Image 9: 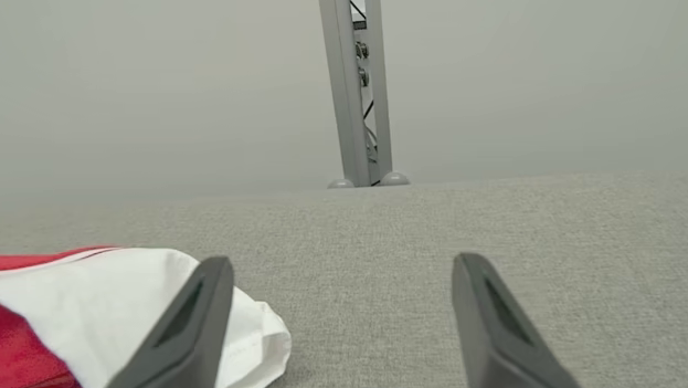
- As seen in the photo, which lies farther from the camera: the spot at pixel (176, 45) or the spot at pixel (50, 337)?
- the spot at pixel (176, 45)
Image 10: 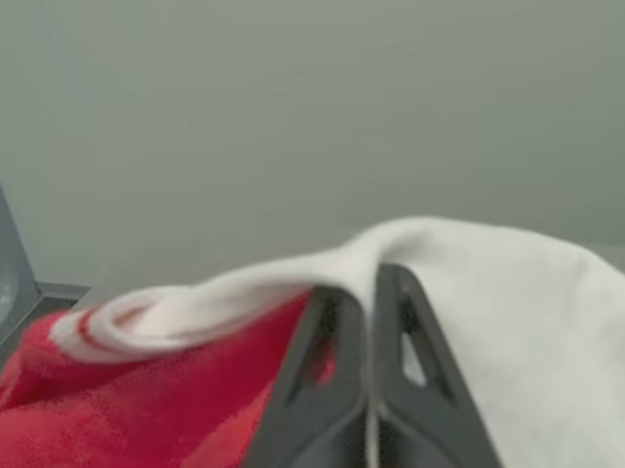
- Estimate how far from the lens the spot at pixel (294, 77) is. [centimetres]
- 61.3 cm
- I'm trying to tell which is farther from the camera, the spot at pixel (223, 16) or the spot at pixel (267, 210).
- the spot at pixel (267, 210)
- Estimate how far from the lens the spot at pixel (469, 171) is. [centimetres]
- 62.7 cm
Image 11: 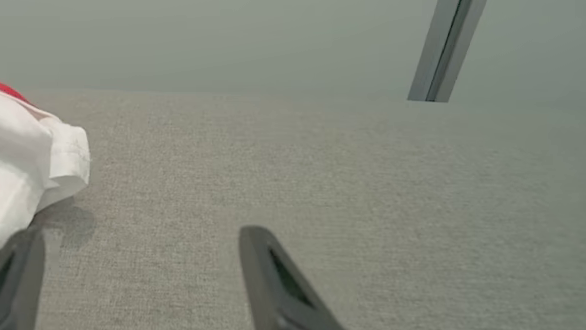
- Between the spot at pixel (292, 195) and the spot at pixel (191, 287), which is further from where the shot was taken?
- the spot at pixel (292, 195)
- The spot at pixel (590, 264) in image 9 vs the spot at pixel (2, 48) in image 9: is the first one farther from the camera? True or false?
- false
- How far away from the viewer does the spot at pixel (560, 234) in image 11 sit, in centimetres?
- 31.6 cm
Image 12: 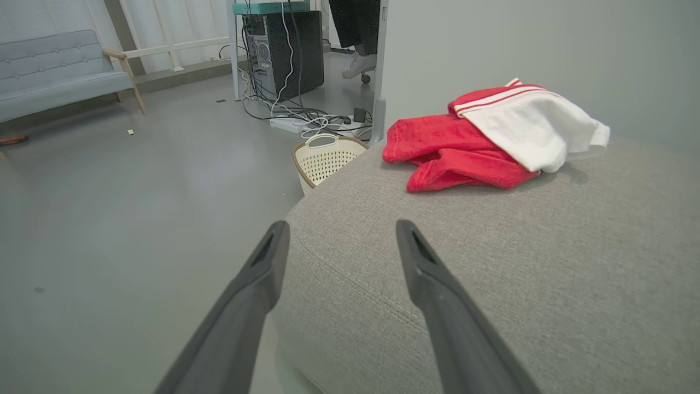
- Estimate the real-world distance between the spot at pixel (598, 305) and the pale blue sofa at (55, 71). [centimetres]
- 206.9 cm
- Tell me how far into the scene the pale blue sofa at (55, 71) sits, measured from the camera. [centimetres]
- 125.3 cm
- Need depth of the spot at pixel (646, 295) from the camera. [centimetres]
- 18.0 cm
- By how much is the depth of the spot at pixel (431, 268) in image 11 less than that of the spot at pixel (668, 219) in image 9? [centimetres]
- 6.5 cm
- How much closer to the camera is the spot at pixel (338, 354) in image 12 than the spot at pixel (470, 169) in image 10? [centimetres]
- 40.0 cm
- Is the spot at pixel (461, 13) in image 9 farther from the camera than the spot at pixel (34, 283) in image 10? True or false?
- false
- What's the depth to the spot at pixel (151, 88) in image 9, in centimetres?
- 67.6 cm
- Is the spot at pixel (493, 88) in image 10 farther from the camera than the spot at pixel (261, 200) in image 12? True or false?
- false
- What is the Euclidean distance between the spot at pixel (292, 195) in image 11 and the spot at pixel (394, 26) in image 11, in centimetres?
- 50.3 cm
